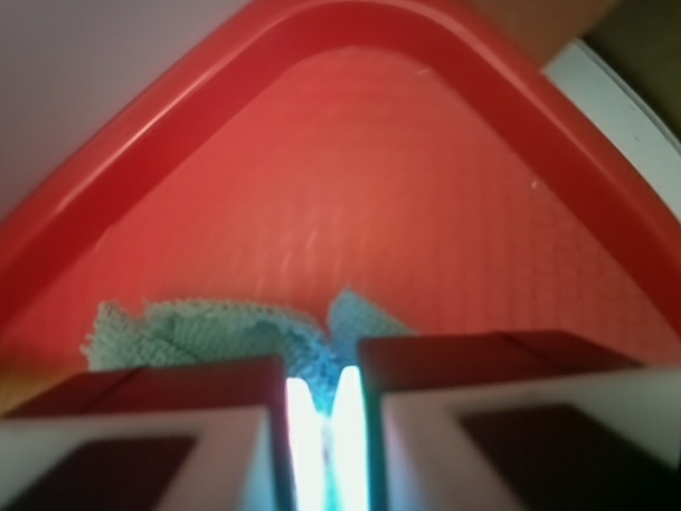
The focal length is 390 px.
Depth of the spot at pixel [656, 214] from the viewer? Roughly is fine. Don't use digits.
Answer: One hundred seventeen millimetres
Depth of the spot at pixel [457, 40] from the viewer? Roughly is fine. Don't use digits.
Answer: One hundred eighteen millimetres
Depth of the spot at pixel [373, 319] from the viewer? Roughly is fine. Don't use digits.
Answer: One hundred twenty-four millimetres
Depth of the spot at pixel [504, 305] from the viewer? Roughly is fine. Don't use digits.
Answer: One hundred twenty-eight millimetres
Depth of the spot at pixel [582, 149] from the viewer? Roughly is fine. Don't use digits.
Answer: One hundred eighteen millimetres
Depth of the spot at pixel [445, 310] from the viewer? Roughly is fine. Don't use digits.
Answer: One hundred twenty-seven millimetres
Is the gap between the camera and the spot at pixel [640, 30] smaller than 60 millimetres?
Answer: Nope
